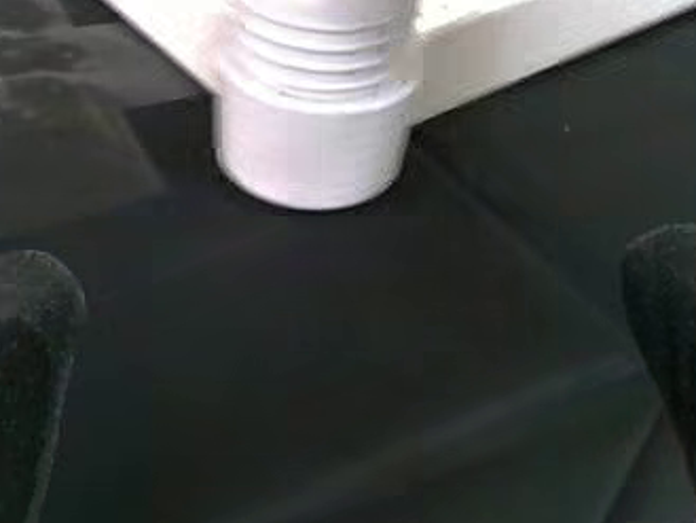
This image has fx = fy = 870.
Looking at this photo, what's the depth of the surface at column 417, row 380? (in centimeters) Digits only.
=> 18.8
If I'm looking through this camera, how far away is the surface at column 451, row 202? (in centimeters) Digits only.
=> 23.2
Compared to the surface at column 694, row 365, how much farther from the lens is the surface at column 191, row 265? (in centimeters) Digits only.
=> 11.4
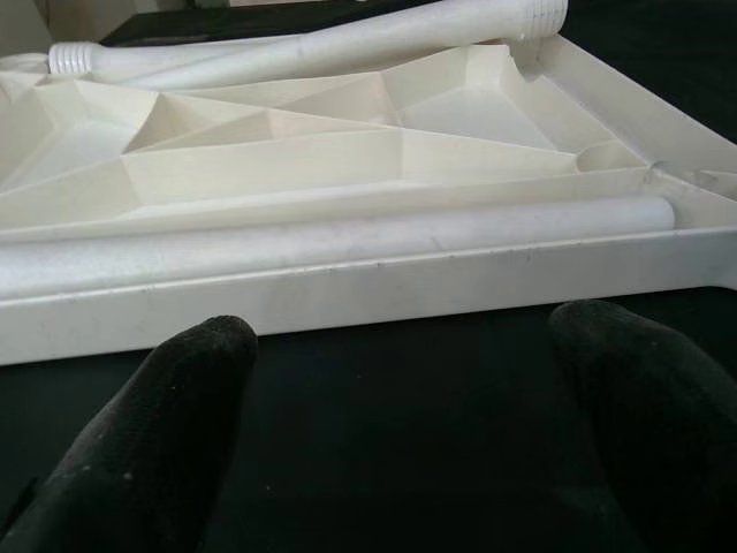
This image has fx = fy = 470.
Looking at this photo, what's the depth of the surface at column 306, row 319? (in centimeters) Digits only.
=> 17.2
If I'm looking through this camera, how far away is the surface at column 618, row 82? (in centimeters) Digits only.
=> 28.1
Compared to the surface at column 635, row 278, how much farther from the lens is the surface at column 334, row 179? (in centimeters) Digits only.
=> 7.1
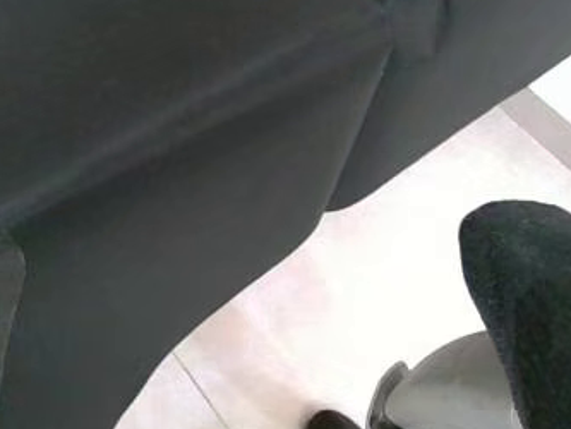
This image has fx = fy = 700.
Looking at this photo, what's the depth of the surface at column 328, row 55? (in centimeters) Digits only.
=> 26.4
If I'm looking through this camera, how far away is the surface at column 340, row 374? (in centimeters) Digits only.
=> 91.6
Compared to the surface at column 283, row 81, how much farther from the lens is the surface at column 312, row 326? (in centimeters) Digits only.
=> 68.6
